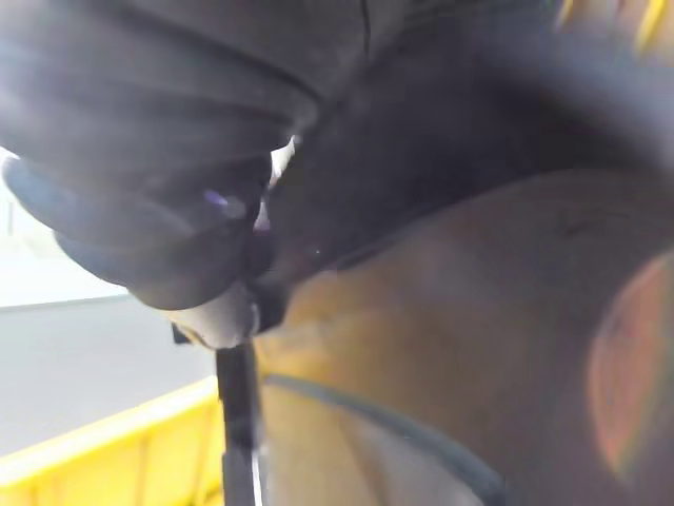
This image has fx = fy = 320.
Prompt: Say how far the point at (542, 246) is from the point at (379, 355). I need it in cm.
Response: 7.0 centimetres.

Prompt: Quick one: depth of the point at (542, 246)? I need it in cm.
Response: 10.6 centimetres.

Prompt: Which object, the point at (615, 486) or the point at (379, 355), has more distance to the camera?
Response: The point at (379, 355).

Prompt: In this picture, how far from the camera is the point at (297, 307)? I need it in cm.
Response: 13.0 centimetres.

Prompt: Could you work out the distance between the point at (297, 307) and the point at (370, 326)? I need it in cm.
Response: 3.2 centimetres.

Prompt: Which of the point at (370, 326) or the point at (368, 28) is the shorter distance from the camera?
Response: The point at (368, 28).

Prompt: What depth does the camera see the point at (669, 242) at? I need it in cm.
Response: 9.1 centimetres.

